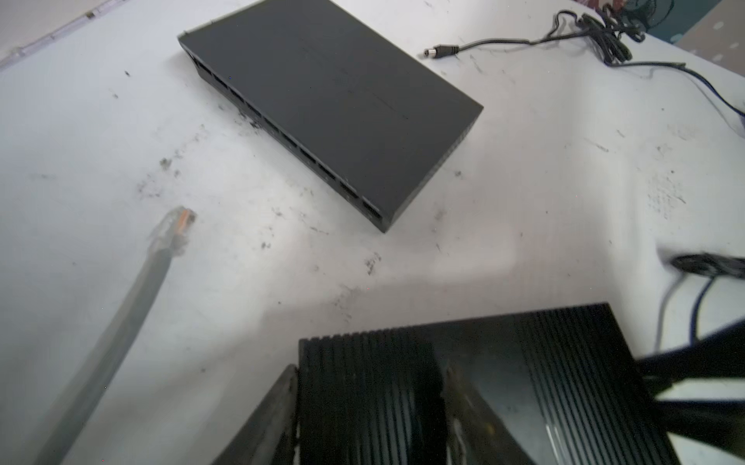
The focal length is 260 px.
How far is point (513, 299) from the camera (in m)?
0.14
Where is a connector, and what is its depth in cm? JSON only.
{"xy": [440, 50], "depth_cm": 21.6}
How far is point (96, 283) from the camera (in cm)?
11.6
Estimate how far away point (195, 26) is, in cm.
19.2
